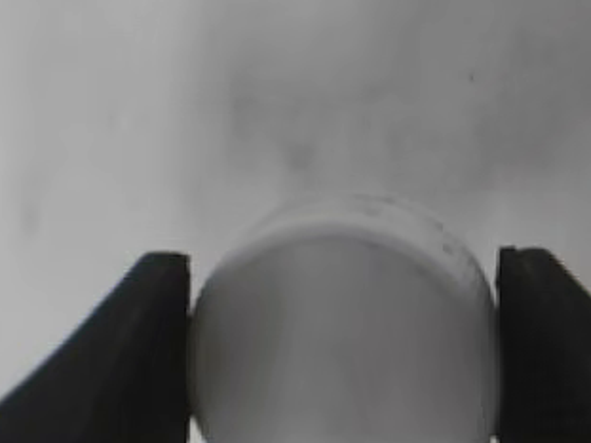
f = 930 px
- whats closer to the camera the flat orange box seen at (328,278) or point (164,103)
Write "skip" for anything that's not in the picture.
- skip
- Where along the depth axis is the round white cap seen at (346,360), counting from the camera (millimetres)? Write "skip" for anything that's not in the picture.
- Estimated at 106mm.
